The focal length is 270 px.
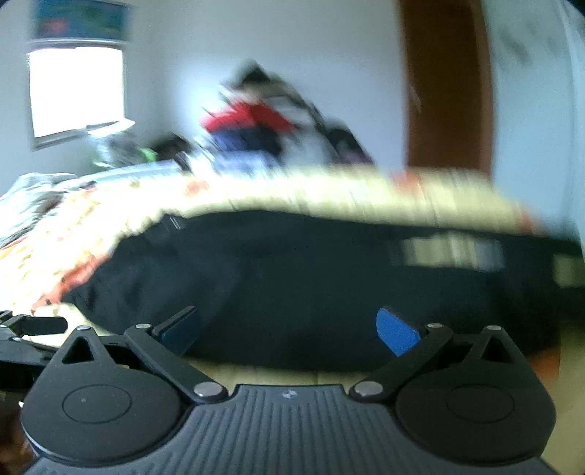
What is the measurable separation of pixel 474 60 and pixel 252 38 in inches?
83.38

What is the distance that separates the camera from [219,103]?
7.351 feet

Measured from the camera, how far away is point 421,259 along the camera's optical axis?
11.75 inches

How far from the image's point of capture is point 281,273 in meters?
0.304

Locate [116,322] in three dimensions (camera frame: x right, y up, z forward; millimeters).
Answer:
(-179, -79, 233)

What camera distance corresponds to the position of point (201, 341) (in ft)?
0.699

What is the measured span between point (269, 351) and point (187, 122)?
304.7 centimetres

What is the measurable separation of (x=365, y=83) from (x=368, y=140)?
546 mm

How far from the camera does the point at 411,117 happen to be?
6.844 feet

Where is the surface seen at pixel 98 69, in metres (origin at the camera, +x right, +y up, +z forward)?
(-1.905, 1.760, 1.769)

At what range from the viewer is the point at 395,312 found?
11.4cm

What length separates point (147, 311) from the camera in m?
0.249

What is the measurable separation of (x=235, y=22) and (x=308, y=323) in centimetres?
297.9

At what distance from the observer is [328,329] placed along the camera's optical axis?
0.717ft

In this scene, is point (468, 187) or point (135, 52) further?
point (135, 52)

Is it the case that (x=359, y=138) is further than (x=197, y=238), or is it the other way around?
(x=359, y=138)

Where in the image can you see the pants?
(310,284)

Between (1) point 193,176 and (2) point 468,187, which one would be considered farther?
(1) point 193,176
